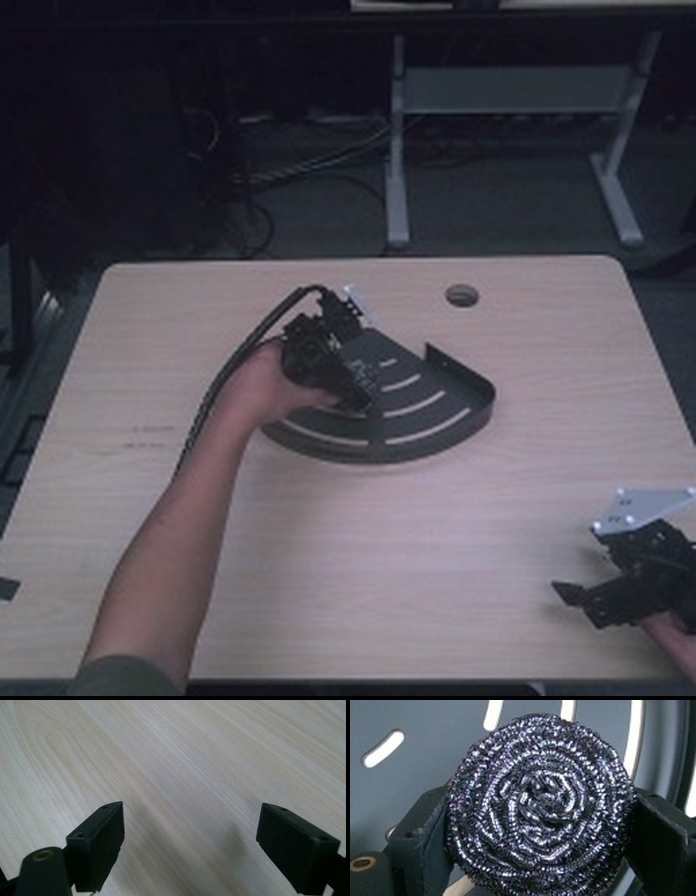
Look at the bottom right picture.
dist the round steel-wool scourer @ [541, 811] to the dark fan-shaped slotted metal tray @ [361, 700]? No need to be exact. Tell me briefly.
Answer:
Close to 5 in.
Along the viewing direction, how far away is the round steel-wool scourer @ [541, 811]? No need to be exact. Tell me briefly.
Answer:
3 in, roughly.
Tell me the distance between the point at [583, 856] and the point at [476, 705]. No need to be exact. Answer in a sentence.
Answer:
My estimate is 4 in.
